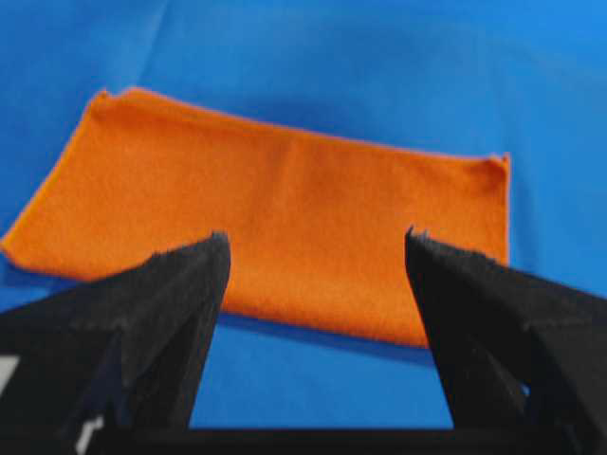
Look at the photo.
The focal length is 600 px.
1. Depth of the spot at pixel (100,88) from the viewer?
46 centimeters.
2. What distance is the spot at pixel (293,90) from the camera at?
47 centimeters.
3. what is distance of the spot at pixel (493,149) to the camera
44 centimeters.
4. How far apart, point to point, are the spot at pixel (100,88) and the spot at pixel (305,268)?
22 centimeters.
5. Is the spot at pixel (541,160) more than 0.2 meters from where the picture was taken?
Yes.
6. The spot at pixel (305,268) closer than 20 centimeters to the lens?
No.
